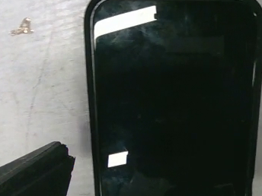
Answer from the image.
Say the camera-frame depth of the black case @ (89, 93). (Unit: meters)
0.150m
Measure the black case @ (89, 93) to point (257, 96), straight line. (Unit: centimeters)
7.4cm
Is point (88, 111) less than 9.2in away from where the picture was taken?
yes
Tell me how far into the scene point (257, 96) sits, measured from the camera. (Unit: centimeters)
13.6cm
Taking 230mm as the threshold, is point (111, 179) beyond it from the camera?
no
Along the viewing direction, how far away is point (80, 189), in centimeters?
17.9cm
